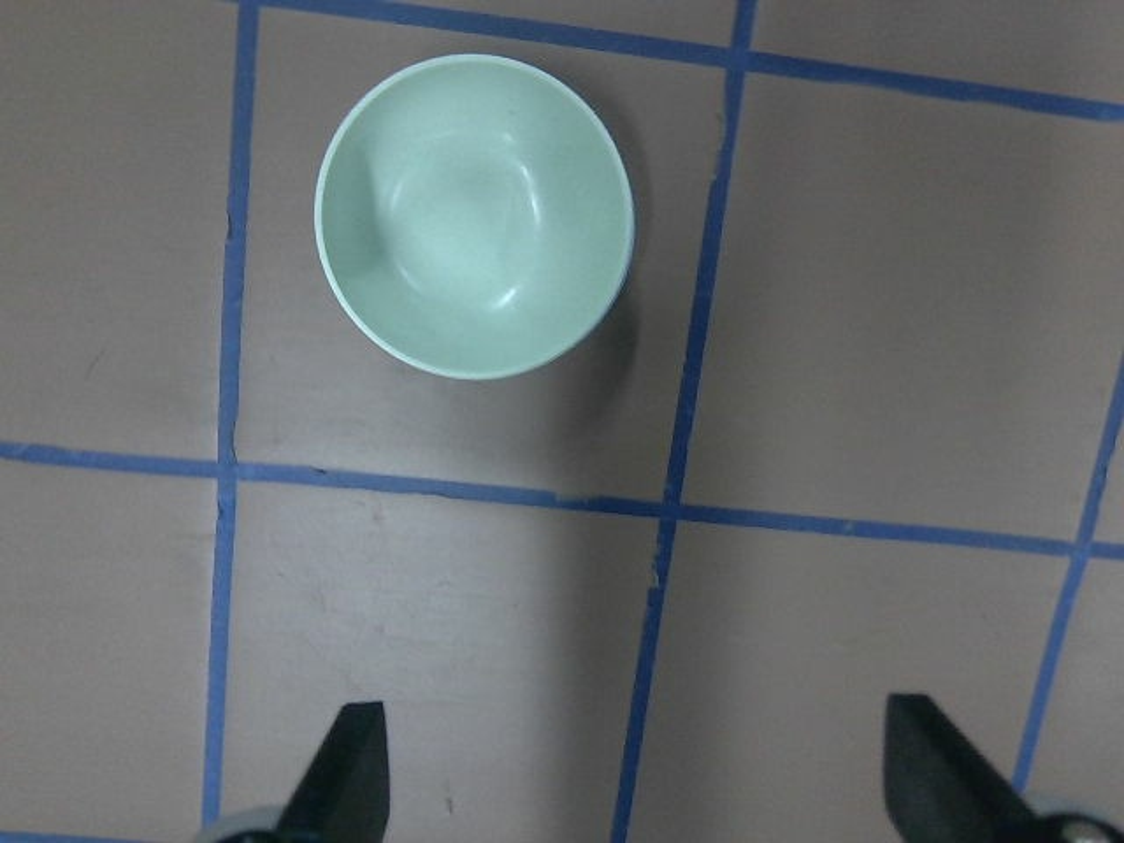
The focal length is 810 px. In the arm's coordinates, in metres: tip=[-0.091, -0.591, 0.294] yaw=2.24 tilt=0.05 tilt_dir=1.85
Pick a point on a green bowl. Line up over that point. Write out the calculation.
Green bowl: at (475, 197)
Going straight down, the gripper lands at: (568, 460)
Offset right in the image: about -0.044 m
Offset up in the image: about 0.138 m
Image right, in the arm's axes = (cos(yaw), sin(yaw)) = (cos(2.24), sin(2.24)) = (-0.620, 0.784)
Image up, in the arm's axes = (-sin(yaw), cos(yaw)) = (-0.784, -0.620)
Move = offset right * image right + offset up * image up = -0.044 * (-0.620, 0.784) + 0.138 * (-0.784, -0.620) = (-0.081, -0.120) m
Goal = tip + move = (-0.091, -0.591) + (-0.081, -0.120) = (-0.172, -0.711) m
Length of the move = sqrt((-0.081)^2 + (-0.120)^2) = 0.145 m
Already lined up (within 0.02 m)? 0.145 >= 0.02, so no
